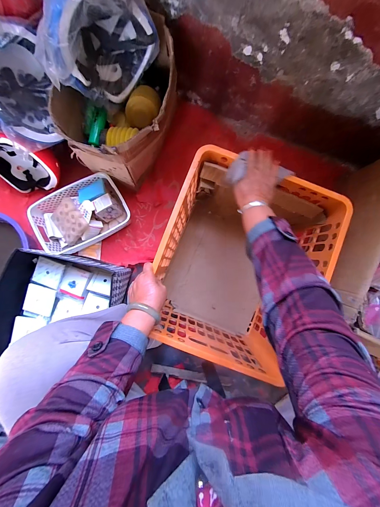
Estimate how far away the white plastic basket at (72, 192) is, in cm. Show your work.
Edges: (34, 234), (121, 194)
True span ≈ 33.2 cm
Span in pixels = √((121 − 34)² + (234 − 194)²) = 96 px
Focal length ≈ 200 px
Distance from the camera = focal length × true span ÷ span in pixels = 200 × 33.2 ÷ 96 = 69.2 cm
